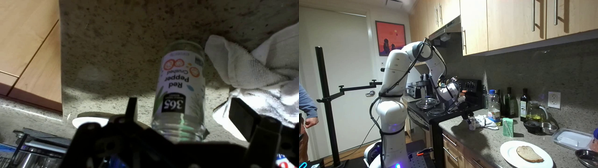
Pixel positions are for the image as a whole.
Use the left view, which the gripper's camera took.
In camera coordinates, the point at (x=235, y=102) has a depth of 15cm.
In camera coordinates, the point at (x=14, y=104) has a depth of 53cm.
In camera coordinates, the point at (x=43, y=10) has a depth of 73cm.
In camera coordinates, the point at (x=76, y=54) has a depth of 23cm.
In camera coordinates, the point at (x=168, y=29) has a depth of 17cm.
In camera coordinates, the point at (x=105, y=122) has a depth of 39cm.
